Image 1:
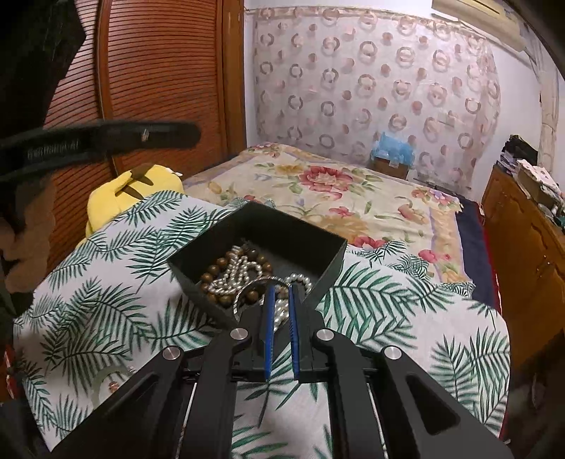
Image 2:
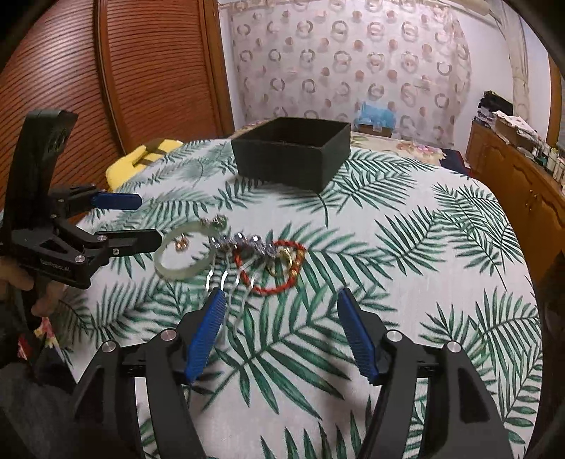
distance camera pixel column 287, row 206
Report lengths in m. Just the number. 0.236
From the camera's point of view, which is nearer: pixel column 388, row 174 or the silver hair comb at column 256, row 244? silver hair comb at column 256, row 244
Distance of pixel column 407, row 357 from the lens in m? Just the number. 0.061
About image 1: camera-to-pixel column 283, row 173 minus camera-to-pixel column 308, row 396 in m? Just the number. 0.962
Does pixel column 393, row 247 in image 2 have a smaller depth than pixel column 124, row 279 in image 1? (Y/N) Y
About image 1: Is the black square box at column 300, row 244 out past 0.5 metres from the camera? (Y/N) N
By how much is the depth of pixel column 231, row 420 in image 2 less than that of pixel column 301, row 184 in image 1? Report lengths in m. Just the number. 0.931
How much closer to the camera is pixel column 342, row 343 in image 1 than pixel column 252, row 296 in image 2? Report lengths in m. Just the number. 0.086
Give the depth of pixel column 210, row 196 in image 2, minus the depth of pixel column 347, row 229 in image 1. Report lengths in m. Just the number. -0.479
